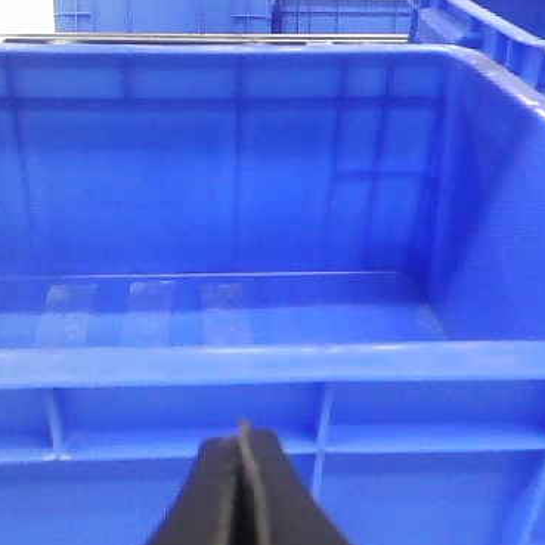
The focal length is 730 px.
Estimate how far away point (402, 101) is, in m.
0.463
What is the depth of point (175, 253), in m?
0.509
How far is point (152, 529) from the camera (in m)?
0.211
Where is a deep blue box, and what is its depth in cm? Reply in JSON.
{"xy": [300, 15], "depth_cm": 172.8}
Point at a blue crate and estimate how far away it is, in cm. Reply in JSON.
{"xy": [93, 0], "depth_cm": 141.7}
